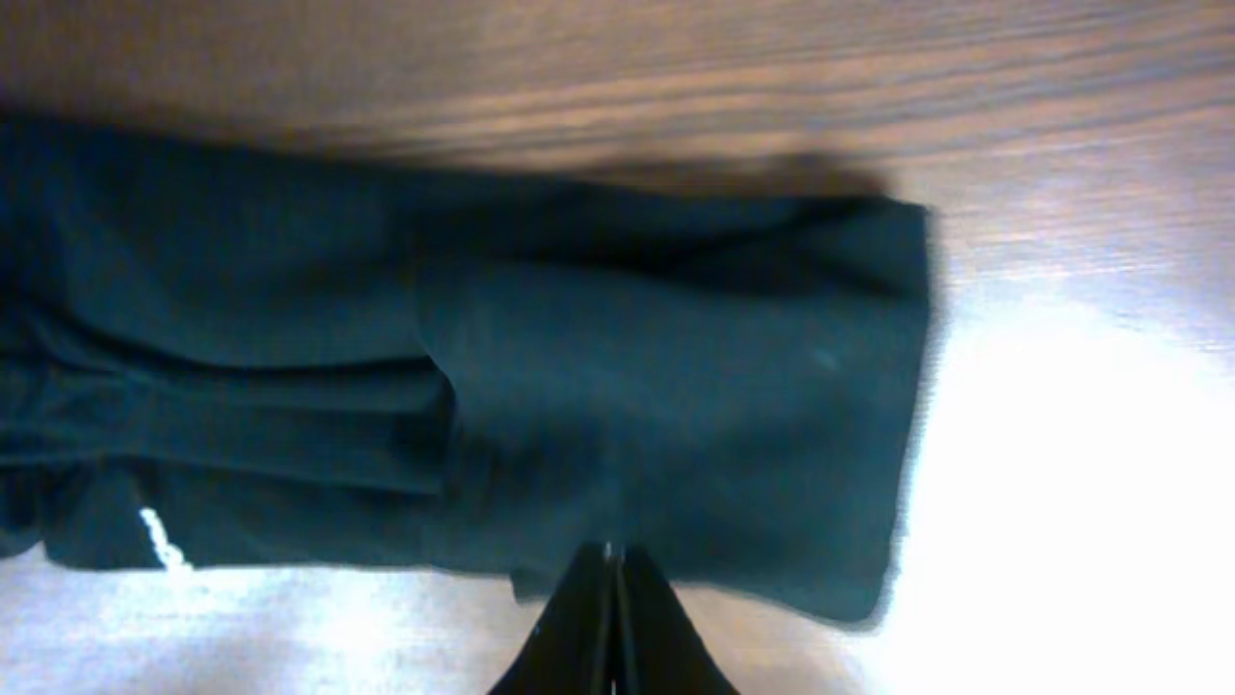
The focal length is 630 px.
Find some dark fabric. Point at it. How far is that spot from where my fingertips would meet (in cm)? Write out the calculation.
Where the fingertips would meet: at (610, 575), depth ~ 9.5 cm
Dark fabric: at (448, 369), depth ~ 19.4 cm
Ahead = object depth - fingertip depth = 19.4 - 9.5 = 9.9 cm
Right of the fingertips ~ -5.0 cm
Down from the fingertips ~ -2.7 cm
Distance = sqrt(ahead**2 + right**2 + down**2) = sqrt(9.9**2 + (-5.0)**2 + (-2.7)**2) = 11.4 cm
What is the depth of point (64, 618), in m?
0.289
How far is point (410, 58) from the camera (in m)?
0.199
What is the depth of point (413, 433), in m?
0.220
